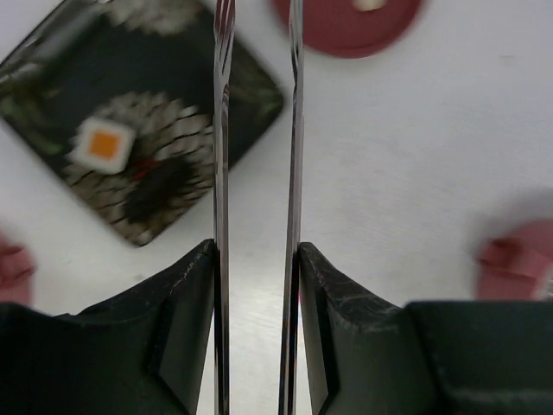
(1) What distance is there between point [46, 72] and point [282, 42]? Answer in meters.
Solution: 0.209 m
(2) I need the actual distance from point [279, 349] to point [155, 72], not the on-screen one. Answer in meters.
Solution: 0.283 m
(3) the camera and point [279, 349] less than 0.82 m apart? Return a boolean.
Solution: true
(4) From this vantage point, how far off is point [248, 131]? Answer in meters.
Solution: 0.295 m
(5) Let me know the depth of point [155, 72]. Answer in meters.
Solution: 0.297 m
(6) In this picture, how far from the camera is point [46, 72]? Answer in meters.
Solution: 0.288 m
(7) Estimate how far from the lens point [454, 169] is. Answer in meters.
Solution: 0.328 m
